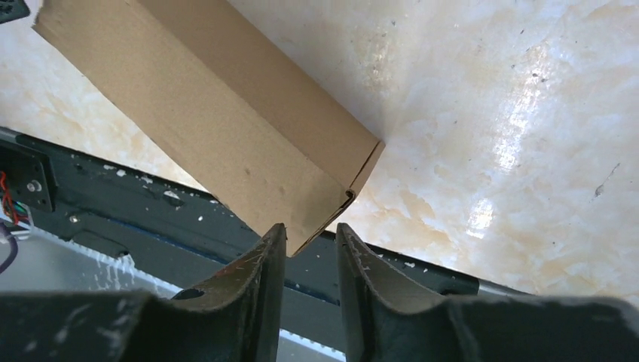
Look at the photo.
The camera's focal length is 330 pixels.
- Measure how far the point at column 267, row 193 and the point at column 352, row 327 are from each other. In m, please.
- ~0.08m.
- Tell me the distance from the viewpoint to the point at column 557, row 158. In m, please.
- ~0.19m.
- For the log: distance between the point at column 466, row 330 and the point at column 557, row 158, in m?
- ~0.21m.
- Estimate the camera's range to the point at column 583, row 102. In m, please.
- ~0.18m.
